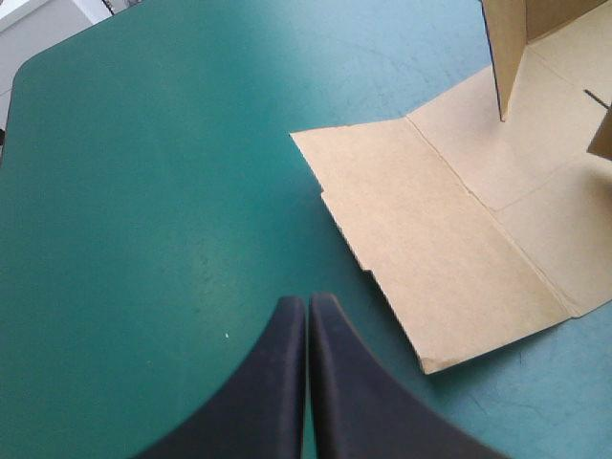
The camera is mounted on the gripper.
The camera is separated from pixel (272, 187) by 36.3 centimetres.
